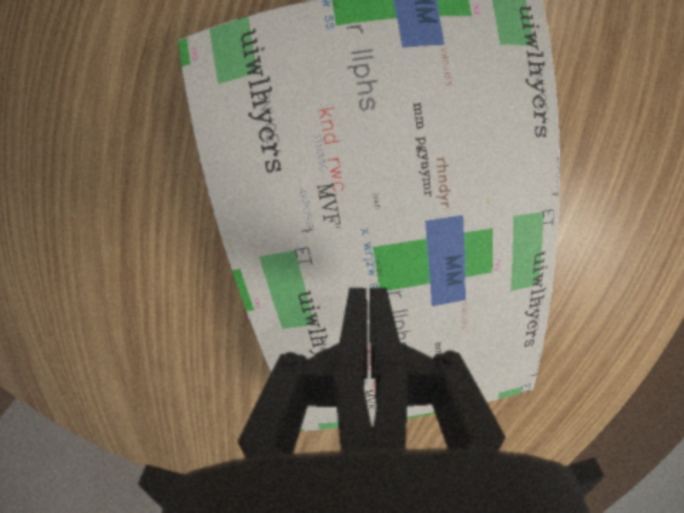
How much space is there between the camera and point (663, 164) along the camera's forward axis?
157mm

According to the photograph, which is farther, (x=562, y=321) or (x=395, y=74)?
(x=562, y=321)

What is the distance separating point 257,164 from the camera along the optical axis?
0.421ft

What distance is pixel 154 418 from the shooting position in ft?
0.853

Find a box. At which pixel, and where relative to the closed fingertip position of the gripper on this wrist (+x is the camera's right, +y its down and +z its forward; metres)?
(386, 174), offset (0.008, -0.051, 0.003)

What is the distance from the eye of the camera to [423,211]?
13.5 cm

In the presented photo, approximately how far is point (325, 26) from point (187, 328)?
20.3cm

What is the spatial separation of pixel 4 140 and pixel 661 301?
1.917 ft

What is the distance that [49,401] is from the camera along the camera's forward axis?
273mm

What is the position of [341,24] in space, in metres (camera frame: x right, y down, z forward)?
(-0.001, -0.088, 0.106)

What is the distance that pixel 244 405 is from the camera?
243 millimetres

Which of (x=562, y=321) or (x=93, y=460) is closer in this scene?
(x=562, y=321)

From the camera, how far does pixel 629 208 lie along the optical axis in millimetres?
172

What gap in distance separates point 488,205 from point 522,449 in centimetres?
30.2

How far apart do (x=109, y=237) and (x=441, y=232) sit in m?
0.207

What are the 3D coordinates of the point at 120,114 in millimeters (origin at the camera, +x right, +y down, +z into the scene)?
(-134, -84, 156)

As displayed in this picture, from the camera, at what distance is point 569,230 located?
180 millimetres

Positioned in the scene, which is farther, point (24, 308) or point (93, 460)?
point (93, 460)
